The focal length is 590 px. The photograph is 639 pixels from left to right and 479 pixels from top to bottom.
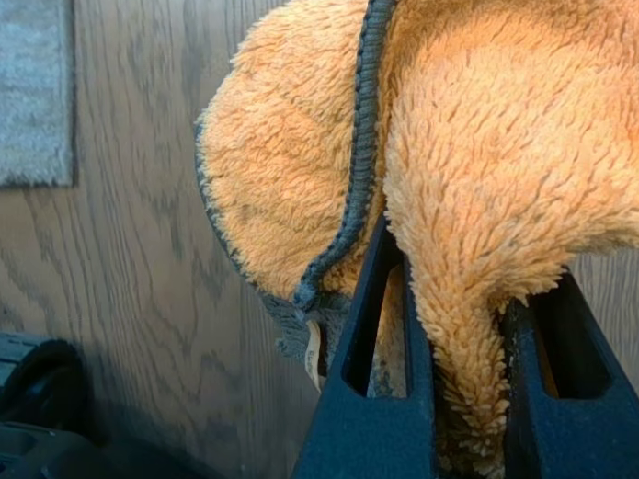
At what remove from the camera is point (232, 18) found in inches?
19.93

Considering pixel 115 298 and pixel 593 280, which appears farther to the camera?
pixel 115 298

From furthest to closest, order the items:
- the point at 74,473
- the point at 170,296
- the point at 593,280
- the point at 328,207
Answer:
the point at 170,296 → the point at 593,280 → the point at 74,473 → the point at 328,207

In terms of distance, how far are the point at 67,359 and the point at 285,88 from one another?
19.77 inches

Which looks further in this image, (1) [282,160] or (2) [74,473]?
(2) [74,473]

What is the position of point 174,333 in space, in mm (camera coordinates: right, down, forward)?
(-132, 86, 572)

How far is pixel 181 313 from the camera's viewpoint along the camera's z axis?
567mm

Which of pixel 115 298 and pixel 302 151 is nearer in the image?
pixel 302 151

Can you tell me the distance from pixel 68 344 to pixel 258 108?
1.622ft

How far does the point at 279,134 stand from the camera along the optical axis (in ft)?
0.421

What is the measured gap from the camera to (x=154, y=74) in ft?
1.731

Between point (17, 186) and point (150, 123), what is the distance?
0.137 meters

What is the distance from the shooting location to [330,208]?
0.411 feet

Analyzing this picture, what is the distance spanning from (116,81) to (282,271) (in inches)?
17.95

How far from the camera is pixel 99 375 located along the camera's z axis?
0.594 m

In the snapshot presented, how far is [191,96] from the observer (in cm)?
52.6

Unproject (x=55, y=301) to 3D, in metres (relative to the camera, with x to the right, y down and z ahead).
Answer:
(-0.240, 0.056, 0.586)

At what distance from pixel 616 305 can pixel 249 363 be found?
34.2cm

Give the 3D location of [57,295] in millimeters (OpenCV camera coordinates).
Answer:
(-238, 51, 585)

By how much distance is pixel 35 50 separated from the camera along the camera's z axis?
1.729 ft

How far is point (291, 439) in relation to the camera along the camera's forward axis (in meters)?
0.571

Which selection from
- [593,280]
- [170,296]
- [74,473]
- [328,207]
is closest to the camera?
[328,207]
